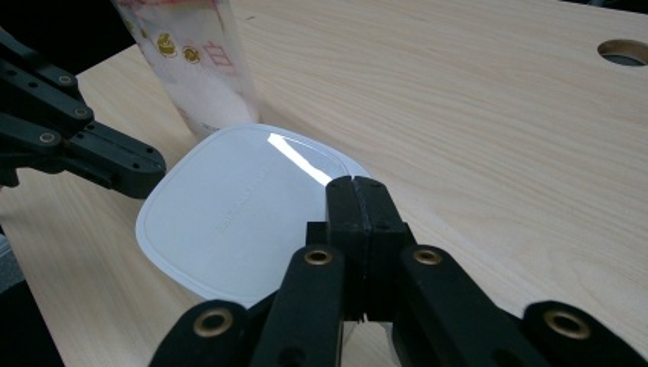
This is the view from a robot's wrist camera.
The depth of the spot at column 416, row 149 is 288mm.
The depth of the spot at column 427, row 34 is 398mm.
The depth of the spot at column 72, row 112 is 157mm.
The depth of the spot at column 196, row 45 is 203mm.
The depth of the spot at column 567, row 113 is 288mm.
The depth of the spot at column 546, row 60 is 338mm.
